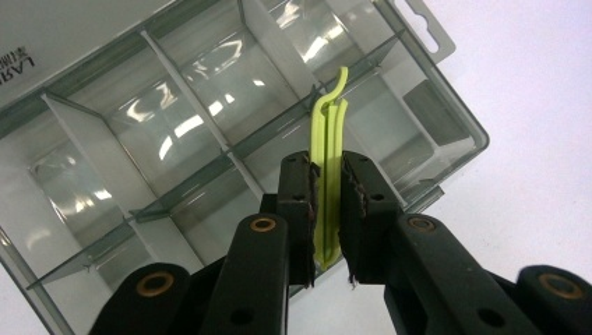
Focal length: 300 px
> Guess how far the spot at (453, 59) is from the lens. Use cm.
It's about 17.8 cm away.
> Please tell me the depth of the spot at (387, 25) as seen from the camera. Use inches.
5.5 in from the camera.
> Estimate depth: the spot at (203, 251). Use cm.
Roughly 16.2 cm from the viewpoint.
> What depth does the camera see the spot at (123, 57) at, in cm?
Around 13.3 cm.
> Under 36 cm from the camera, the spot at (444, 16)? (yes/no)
yes
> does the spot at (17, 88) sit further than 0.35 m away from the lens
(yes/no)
no
